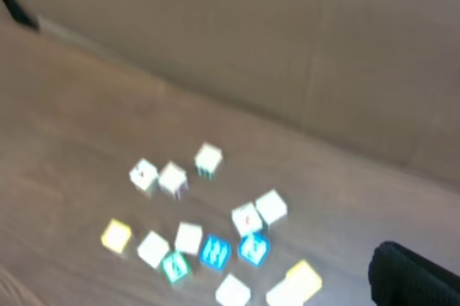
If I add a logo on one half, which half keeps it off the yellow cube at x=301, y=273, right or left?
Left.

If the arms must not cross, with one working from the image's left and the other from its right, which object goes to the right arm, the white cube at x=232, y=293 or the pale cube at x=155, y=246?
The white cube.

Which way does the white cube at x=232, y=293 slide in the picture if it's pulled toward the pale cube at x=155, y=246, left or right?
Left.

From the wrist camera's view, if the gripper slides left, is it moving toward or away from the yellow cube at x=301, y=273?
Away from.

